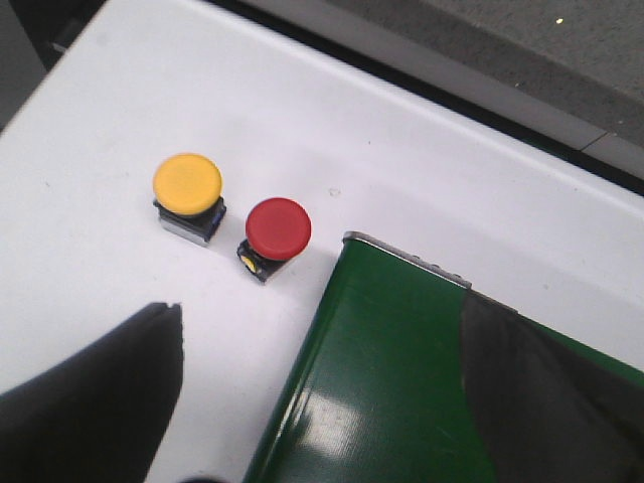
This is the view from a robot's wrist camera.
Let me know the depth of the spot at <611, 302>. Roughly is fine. Roughly 39 cm from the viewpoint.
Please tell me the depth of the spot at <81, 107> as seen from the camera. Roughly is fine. Maybe 36 cm.
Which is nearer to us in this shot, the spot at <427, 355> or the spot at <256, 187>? The closer one is the spot at <427, 355>.
